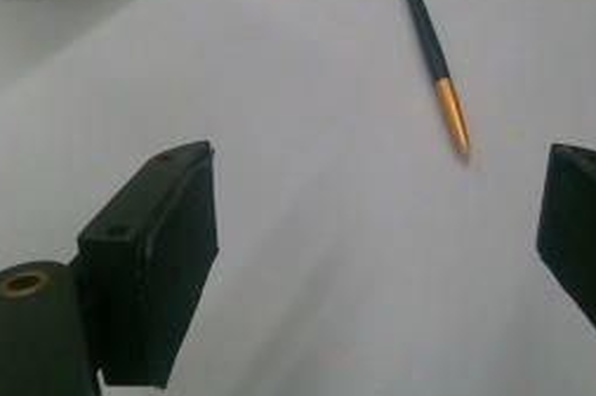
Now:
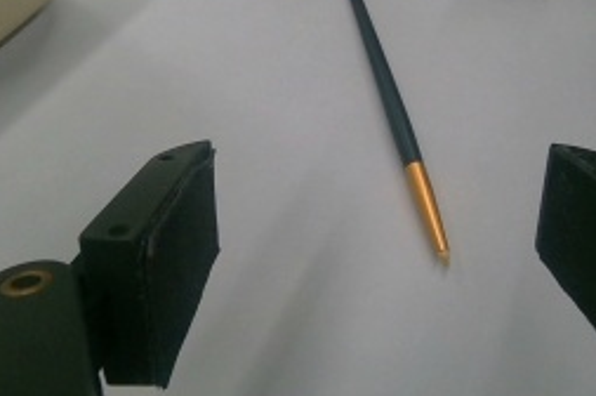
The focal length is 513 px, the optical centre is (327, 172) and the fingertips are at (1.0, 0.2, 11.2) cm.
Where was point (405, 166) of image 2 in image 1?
[435, 83]
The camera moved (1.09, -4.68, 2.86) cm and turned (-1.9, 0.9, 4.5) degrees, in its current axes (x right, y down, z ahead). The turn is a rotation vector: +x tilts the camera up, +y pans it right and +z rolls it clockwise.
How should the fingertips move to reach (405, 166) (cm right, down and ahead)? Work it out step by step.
In image 1: (435, 83)
Lens distortion: small
Corrected for the turn = (435, 83) rotated by (1.9, -0.9, -4.5) degrees = (419, 58)
Disparity in y = 58 − 166 = -108 px
Pixels from centre = 58 − 172 = -114 px
Depth = (focal length × move down − pixels from centre × move ahead) / disparity = (513 × (-4.68) − (-114) × 2.86) / (-108) = (-2400.84 − (-326.04)) / (-108) = -2074.8 / (-108) = 19.2 cm
Right of the camera = (x − centre x) × depth / focal length = (405 − 327) × 19.2 / 513 = 2.9 cm
Down from the camera = (y − centre y) × depth / focal length = (166 − 172) × 19.2 / 513 = -0.2 cm
From the fingertips = (right, down, depth) − fingertips = (2.9, -0.2, 19.2) − (1.0, 0.2, 11.2) = (1.9, -0.4, 8.0) cm
Would the fingertips close on that exact spot? no
